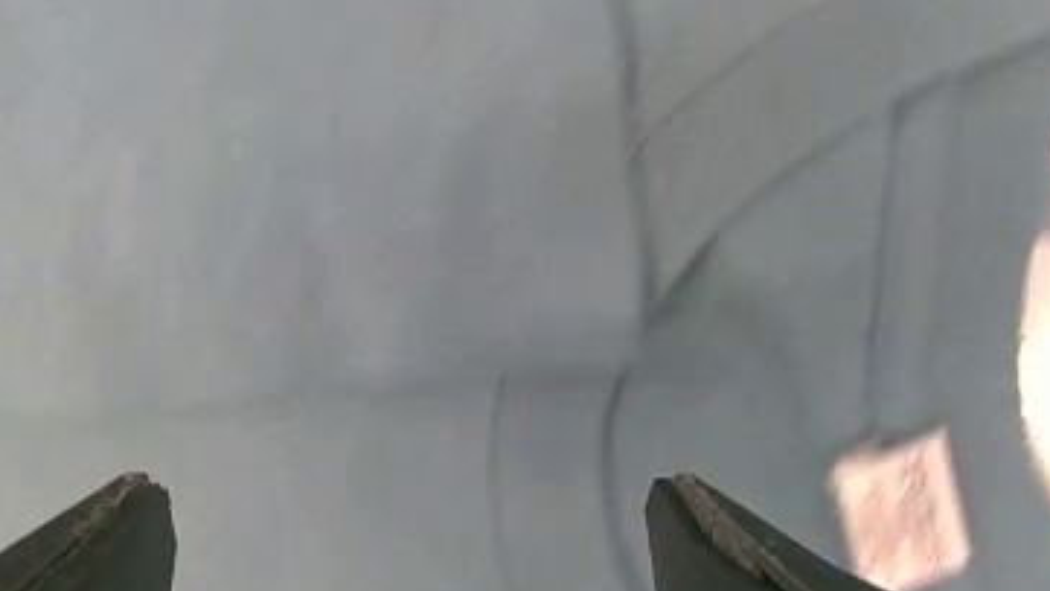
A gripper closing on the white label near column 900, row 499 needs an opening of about 2.1 centimetres.
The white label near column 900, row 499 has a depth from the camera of 20.9 centimetres.
